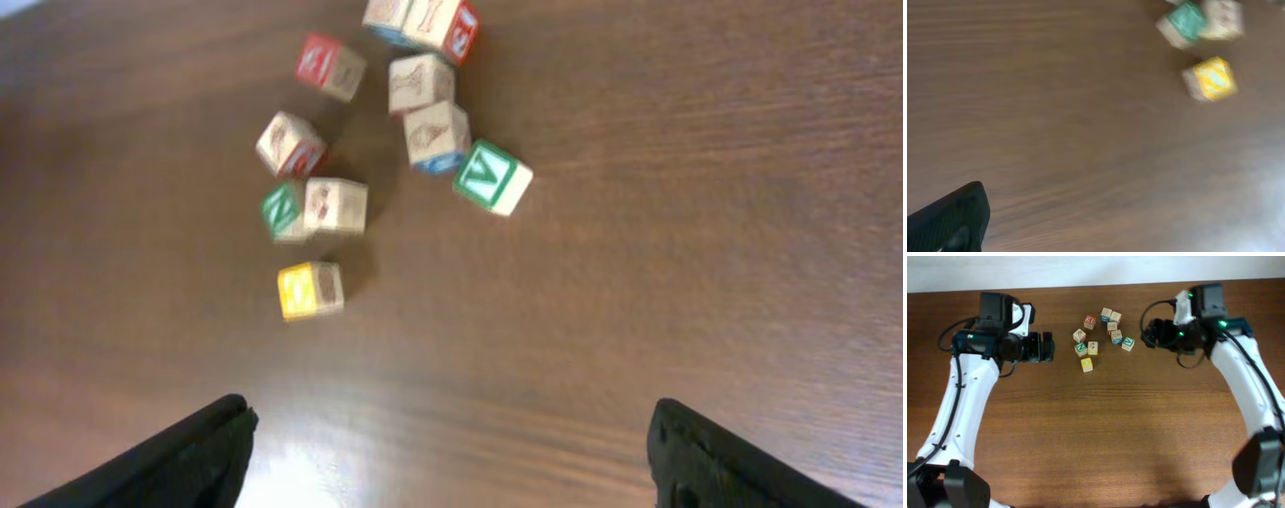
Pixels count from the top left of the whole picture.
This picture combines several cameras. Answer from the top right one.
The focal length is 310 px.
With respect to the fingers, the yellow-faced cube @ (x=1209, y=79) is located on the right.
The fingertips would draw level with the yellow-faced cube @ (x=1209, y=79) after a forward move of 7.4 inches.
